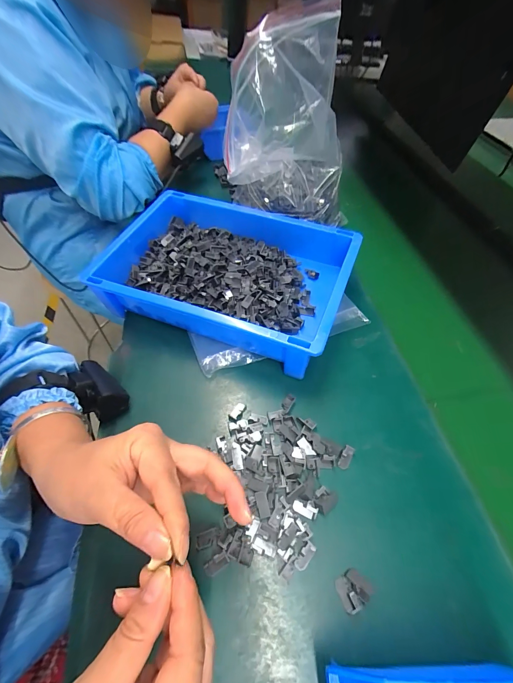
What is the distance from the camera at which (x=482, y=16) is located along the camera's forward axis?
2.335 feet

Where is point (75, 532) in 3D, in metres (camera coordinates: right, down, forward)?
(-0.186, 0.197, 0.305)

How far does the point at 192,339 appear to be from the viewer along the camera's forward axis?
372 mm

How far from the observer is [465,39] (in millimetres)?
793

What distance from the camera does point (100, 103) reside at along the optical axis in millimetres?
480

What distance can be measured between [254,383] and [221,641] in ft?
0.711

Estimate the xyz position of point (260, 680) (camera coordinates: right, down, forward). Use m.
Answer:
(0.003, 0.241, 0.210)

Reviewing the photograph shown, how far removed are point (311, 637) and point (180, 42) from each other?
1.716 meters

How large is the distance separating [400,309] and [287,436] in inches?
10.45

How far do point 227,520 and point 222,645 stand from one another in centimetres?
8.0

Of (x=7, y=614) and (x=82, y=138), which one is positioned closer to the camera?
(x=7, y=614)

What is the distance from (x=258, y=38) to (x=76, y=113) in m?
0.317

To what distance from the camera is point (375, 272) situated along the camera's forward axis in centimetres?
46.4

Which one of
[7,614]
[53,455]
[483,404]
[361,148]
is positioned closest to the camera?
[53,455]

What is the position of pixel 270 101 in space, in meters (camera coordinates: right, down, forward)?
(0.017, -0.281, 0.346)

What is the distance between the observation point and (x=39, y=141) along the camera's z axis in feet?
1.495

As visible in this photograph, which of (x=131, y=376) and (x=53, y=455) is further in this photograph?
(x=131, y=376)

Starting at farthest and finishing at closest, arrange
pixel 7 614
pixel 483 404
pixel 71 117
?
1. pixel 71 117
2. pixel 483 404
3. pixel 7 614

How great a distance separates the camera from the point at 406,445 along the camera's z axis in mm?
302

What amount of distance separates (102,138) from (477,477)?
0.683 metres

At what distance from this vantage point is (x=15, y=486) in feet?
0.742

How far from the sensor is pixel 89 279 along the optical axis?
36.1 cm
